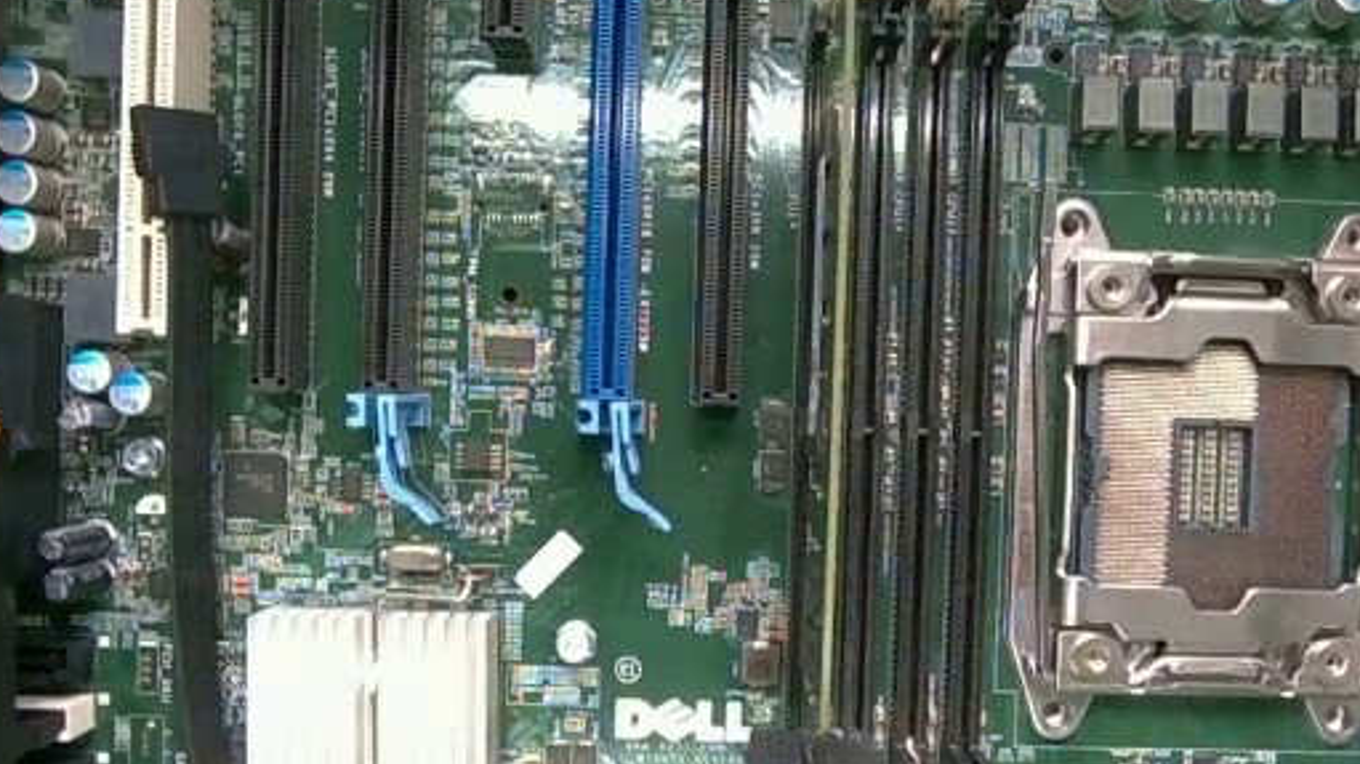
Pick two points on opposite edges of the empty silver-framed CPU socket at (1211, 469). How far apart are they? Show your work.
Real size ≈ 8.3 cm
Endpoints: (1209, 694), (1213, 255)
Apparent size = √((1213 − 1209)² + (694 − 255)²) = 439 px
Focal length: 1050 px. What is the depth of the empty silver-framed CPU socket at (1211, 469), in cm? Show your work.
Depth = focal length × real size ÷ apparent size = 1050 × 8.3 ÷ 439 = 19.9 cm
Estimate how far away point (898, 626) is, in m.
0.20
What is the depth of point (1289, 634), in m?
0.20
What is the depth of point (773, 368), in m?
0.20
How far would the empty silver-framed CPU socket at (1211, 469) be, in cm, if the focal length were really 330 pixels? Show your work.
Depth = focal length × real size ÷ apparent size = 330 × 8.3 ÷ 439 = 6.2 cm
